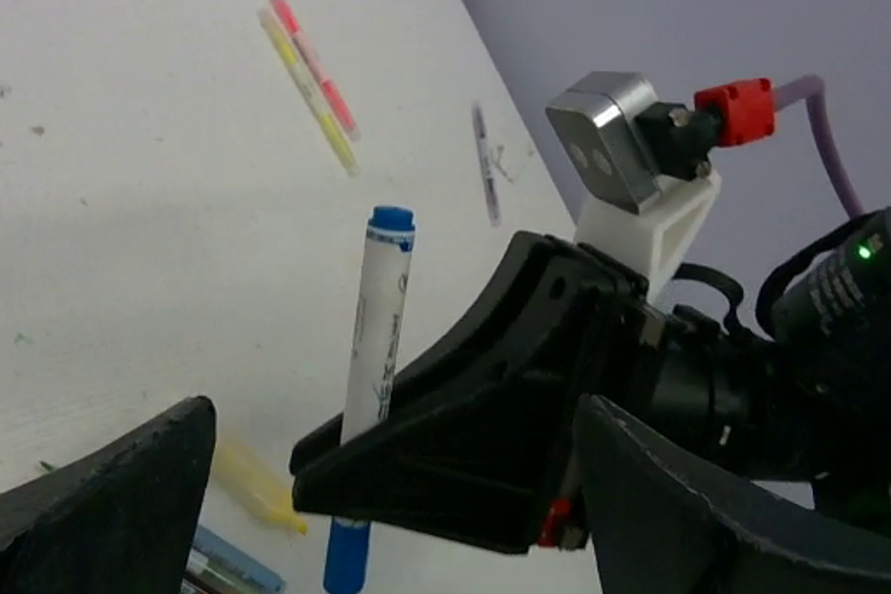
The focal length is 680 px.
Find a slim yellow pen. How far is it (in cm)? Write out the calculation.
Location: (278, 37)
Endpoints: (262, 9), (355, 172)
Apparent size = √((355 − 262)² + (172 − 9)²) = 188 px
Actual size ≈ 15.3 cm
Depth = focal length × actual size ÷ apparent size = 680 × 15.3 ÷ 188 = 55.3 cm
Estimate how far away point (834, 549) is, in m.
0.071
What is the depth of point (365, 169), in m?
0.557
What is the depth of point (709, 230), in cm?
73.3
